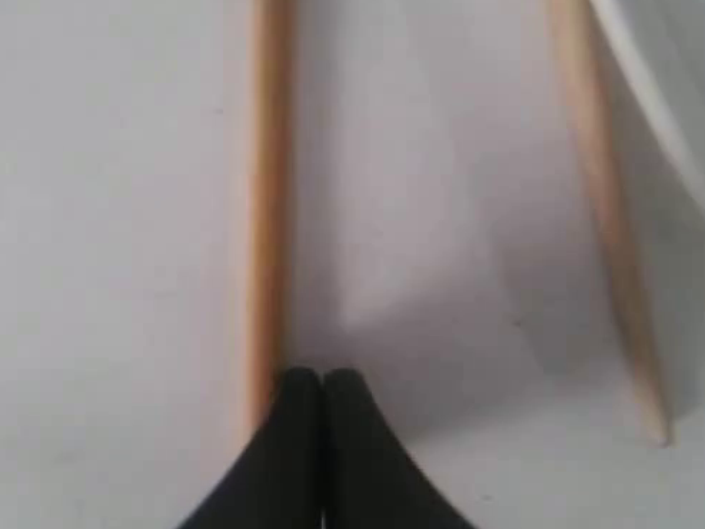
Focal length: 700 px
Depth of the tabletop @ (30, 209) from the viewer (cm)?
10.8 cm
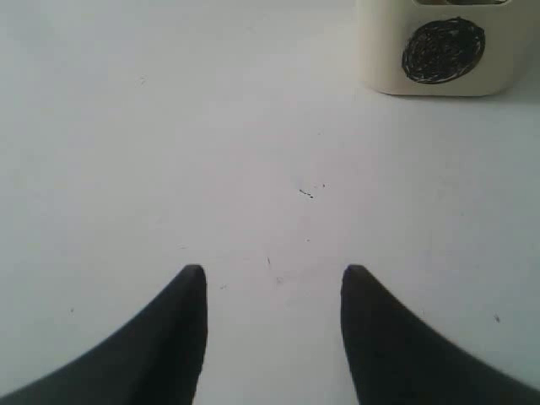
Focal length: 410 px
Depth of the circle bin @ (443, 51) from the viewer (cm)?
36.8 cm
